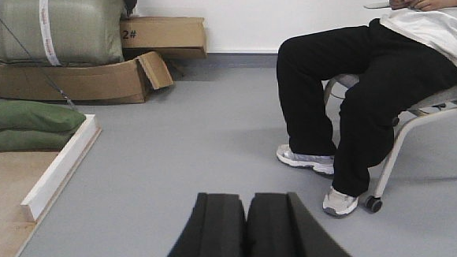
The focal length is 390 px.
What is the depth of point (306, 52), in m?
1.491
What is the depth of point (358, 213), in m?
1.419
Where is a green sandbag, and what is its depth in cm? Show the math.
Position in the image: (13, 114)
Edge pixels: (39, 130), (40, 103)
Size in the image = √((40 − 39)² + (130 − 103)²) = 27 px
Real size ≈ 12.5 cm
Distance from the camera = focal length × real size ÷ size in the image = 390 × 12.5 ÷ 27 = 180.6 cm
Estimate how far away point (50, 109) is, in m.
1.734
